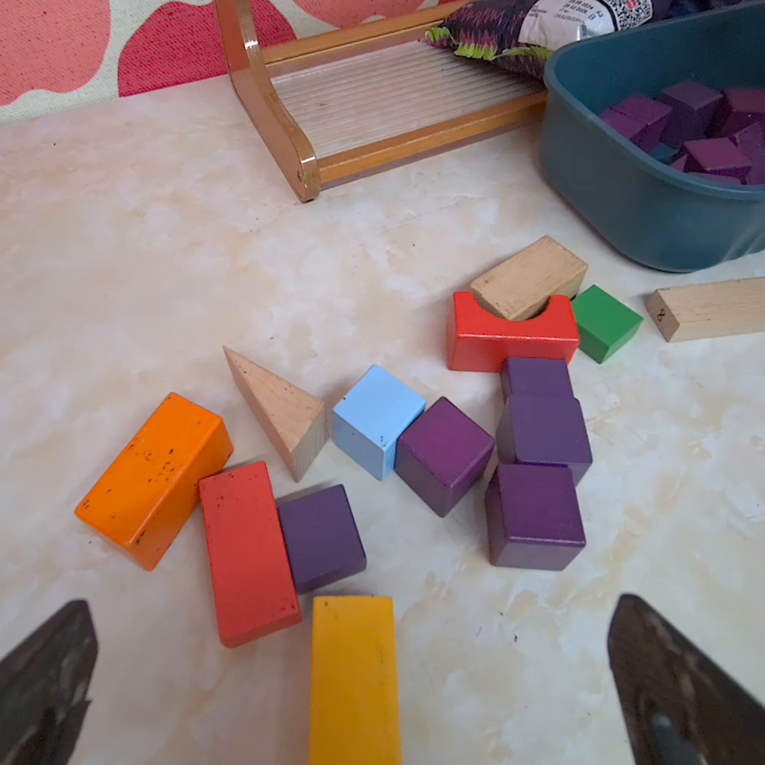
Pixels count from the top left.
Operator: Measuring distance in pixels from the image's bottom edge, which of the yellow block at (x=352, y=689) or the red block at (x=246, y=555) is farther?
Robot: The red block.
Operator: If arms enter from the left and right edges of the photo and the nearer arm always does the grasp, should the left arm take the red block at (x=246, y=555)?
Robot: Yes.
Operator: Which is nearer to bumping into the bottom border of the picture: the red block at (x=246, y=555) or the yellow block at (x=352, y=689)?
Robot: The yellow block.
